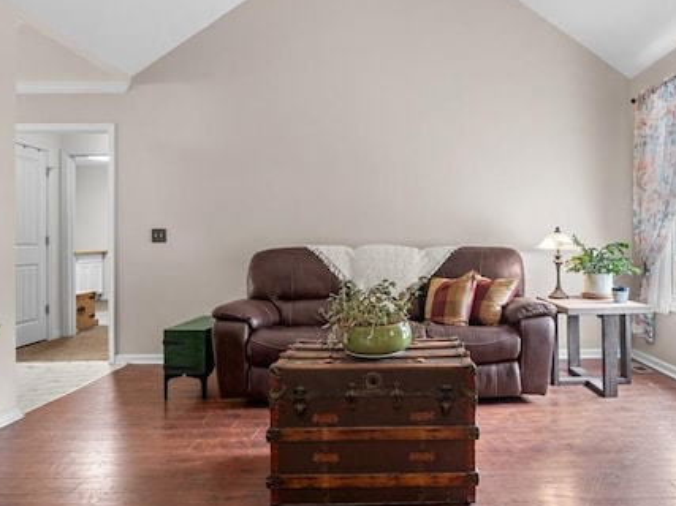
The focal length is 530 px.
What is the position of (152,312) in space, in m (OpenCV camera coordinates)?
(-1.56, 0.50, 4.80)

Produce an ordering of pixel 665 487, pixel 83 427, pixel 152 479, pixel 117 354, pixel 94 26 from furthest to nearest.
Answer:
pixel 117 354 > pixel 94 26 > pixel 83 427 > pixel 152 479 > pixel 665 487

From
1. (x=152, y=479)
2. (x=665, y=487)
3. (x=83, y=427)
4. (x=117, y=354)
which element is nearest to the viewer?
(x=665, y=487)

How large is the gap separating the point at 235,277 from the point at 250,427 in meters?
1.79

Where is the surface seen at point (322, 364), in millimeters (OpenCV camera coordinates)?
(-56, 465, 2259)

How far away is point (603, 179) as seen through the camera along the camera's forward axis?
435 centimetres

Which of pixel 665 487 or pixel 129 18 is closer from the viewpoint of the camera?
pixel 665 487

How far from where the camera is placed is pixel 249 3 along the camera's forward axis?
15.1 ft

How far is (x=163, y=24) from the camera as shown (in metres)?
4.29

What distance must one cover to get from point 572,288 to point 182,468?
3.36m

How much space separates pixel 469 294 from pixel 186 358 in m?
2.01

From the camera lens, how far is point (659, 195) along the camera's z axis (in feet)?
12.4

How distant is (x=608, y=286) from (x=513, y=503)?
7.29ft

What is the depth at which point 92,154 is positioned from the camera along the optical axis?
6.19m

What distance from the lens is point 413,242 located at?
4.51 m

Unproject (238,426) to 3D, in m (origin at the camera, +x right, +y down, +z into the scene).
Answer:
(-0.56, 0.99, 3.19)

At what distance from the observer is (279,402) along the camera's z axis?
220 centimetres

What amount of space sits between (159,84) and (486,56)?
111 inches

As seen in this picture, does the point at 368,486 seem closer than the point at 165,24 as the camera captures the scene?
Yes

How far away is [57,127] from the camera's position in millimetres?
4837

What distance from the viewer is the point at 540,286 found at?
4.45 meters

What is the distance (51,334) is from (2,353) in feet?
9.80

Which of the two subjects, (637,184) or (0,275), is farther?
(637,184)
